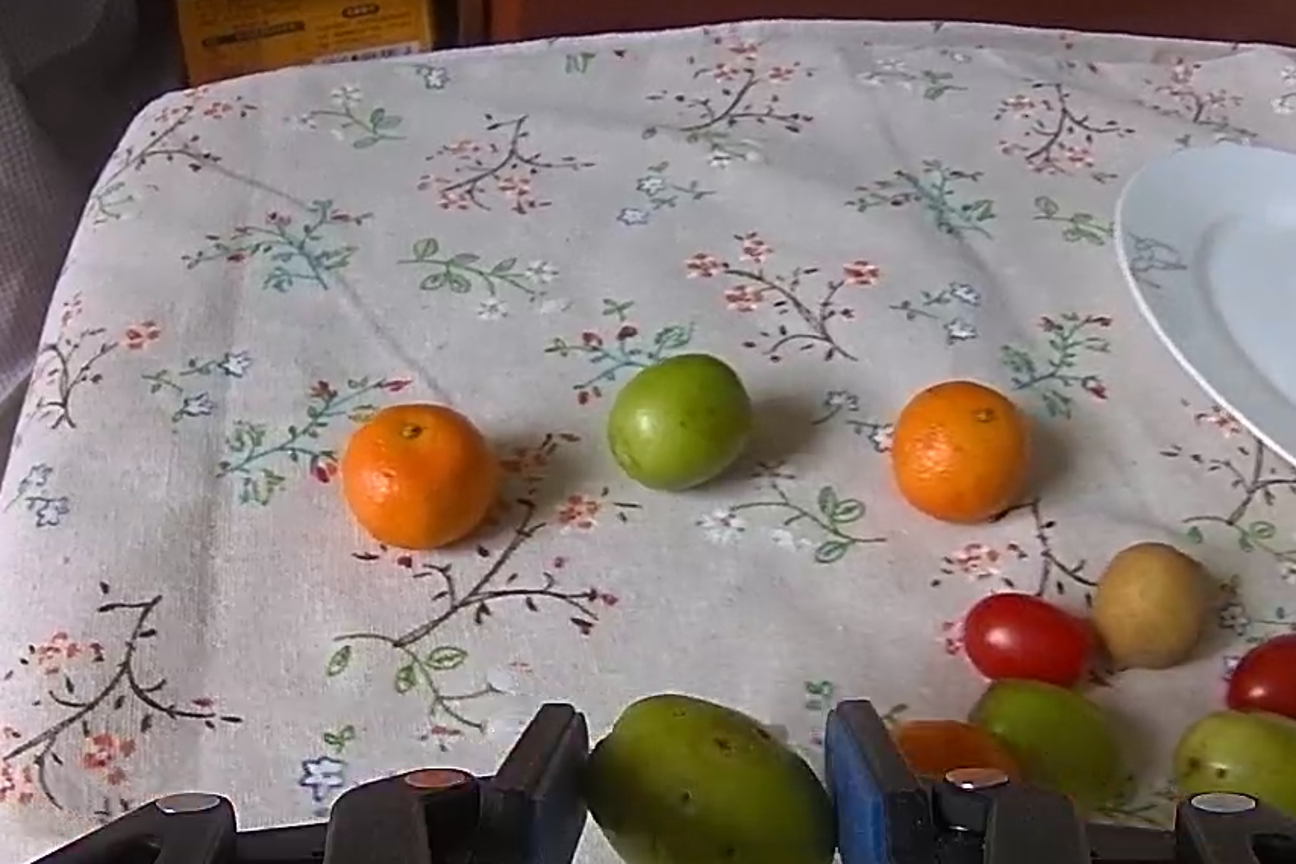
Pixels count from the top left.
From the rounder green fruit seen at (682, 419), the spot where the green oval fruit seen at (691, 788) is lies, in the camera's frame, 0.4 cm right, 5.0 cm down and 10.9 cm back.
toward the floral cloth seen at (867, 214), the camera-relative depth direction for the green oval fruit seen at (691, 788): farther
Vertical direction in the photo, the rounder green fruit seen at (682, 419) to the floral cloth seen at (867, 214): up.
